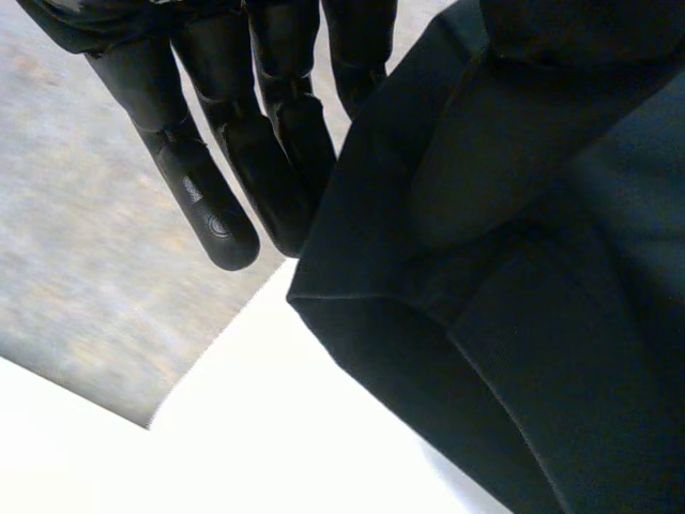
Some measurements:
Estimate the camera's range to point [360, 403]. 37.3 cm.
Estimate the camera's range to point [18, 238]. 52.7 cm.
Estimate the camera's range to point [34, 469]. 45.5 cm.
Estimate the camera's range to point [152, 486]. 50.1 cm.
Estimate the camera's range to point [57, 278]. 55.5 cm.
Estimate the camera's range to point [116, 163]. 54.2 cm.
